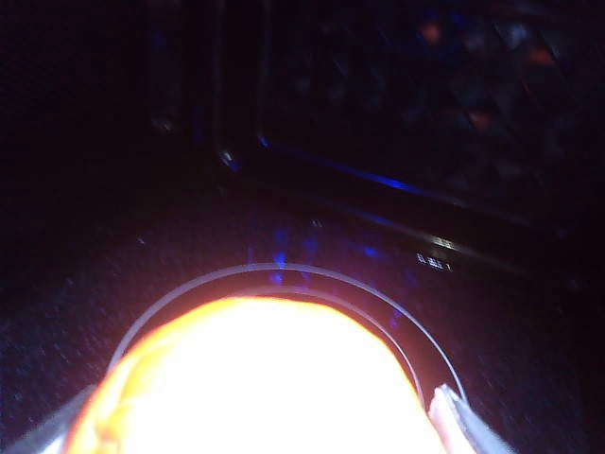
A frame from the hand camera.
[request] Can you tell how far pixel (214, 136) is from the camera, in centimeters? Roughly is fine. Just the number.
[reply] 34
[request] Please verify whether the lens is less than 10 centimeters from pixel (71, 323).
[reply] No
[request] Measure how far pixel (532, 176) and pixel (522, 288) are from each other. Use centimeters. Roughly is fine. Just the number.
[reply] 8
